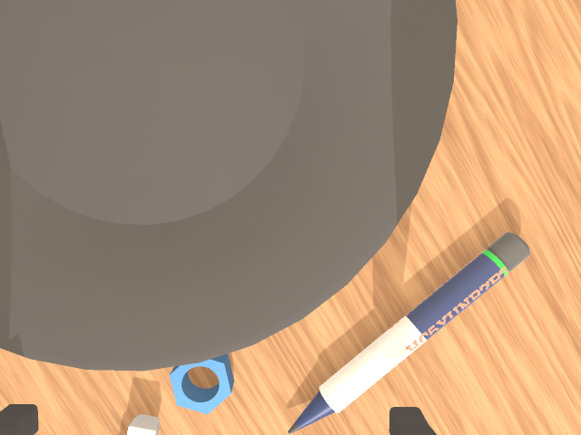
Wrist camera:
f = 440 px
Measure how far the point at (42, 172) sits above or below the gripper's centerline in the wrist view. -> Up: 65 mm.
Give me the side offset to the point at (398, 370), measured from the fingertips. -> Right: 53 mm.
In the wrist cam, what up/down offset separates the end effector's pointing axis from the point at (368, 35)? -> Up: 100 mm.
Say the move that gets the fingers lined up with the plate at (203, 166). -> Left: 5 mm, up: 67 mm.
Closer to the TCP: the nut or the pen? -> The nut.
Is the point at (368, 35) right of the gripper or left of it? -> Right.
